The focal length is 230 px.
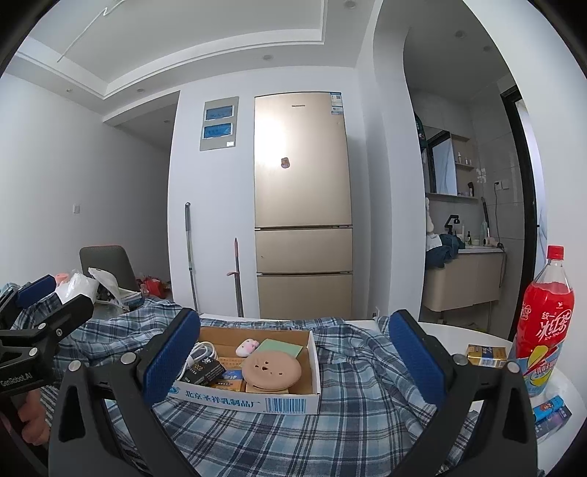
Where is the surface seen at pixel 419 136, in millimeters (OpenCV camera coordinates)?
(861, -733, 1220)

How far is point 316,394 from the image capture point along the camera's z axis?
0.724 ft

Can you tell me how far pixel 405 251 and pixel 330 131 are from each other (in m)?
0.82

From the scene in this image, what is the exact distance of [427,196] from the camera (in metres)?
1.58

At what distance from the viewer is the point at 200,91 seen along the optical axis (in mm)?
1655

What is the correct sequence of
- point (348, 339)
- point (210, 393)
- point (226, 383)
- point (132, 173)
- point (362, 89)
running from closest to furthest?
point (210, 393) → point (226, 383) → point (348, 339) → point (362, 89) → point (132, 173)

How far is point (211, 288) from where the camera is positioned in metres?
1.77

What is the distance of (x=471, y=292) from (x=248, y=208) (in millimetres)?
1790

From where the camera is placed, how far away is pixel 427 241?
4.070 ft

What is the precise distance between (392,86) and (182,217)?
1.92m

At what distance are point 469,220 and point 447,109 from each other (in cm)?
111.5

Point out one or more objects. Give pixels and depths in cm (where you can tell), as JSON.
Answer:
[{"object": "yellow pack", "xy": [486, 355]}, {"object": "blue plaid cloth", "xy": [341, 415], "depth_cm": 22.0}, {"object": "small pink plush", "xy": [247, 347], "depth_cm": 35.9}, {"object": "open cardboard box", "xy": [253, 402], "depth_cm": 22.2}, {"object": "red drink bottle", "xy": [545, 323]}, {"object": "round tan plush", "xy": [272, 370], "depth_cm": 27.2}]

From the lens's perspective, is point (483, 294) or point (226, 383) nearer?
point (226, 383)

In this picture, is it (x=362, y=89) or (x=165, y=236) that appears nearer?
(x=362, y=89)

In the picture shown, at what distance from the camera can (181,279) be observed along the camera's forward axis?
1787mm

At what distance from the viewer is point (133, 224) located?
2.65m

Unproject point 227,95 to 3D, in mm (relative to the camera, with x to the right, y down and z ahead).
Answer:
(-583, -1348, 1644)

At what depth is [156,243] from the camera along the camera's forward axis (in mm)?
3163
